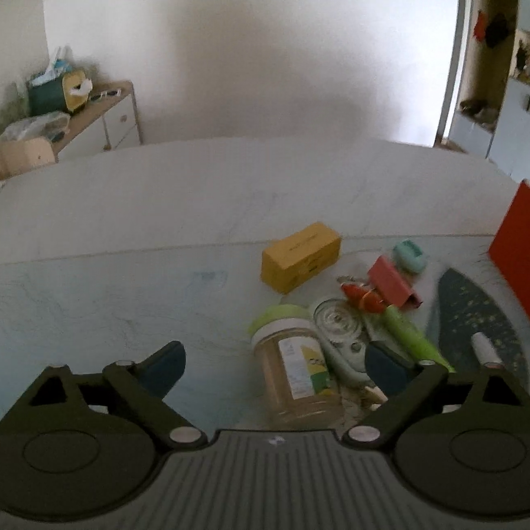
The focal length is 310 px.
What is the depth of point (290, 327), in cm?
18.5
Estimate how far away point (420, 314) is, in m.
0.24
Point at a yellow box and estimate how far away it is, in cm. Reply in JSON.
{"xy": [299, 256], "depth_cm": 24.7}
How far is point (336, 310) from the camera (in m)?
0.23
